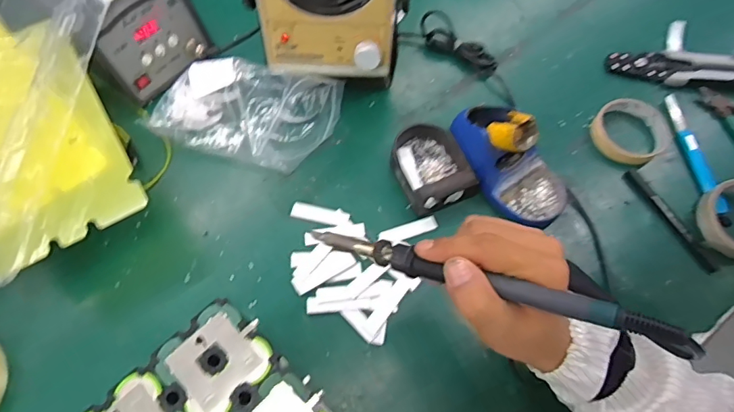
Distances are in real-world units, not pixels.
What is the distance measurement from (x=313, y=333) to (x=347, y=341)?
36mm

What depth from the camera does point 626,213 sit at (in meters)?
0.539

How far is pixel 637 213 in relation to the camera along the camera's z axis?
21.22 inches

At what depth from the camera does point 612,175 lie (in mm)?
562

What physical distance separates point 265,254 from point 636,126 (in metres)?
0.476

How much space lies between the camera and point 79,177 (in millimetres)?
461

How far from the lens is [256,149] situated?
519 millimetres

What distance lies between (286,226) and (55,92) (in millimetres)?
259

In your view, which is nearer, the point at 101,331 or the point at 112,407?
the point at 112,407

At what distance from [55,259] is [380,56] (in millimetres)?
406

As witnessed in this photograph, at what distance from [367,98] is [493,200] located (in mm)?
208

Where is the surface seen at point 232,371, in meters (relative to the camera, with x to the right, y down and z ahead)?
(-0.094, 0.116, 0.330)

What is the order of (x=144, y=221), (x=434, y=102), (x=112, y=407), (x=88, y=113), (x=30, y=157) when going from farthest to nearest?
(x=434, y=102), (x=144, y=221), (x=88, y=113), (x=30, y=157), (x=112, y=407)

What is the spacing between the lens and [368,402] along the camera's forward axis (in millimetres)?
451

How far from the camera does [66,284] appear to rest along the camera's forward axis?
1.619 ft

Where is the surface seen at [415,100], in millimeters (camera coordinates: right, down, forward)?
(61, -135, 601)

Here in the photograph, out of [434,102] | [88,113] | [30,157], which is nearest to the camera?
[30,157]

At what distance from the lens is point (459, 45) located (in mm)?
614

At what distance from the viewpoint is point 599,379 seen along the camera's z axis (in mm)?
319

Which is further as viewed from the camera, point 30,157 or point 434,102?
point 434,102

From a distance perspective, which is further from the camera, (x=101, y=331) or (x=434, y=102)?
(x=434, y=102)

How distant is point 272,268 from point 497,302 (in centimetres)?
28.5

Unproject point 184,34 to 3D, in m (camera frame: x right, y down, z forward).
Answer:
(-0.224, -0.210, 0.579)
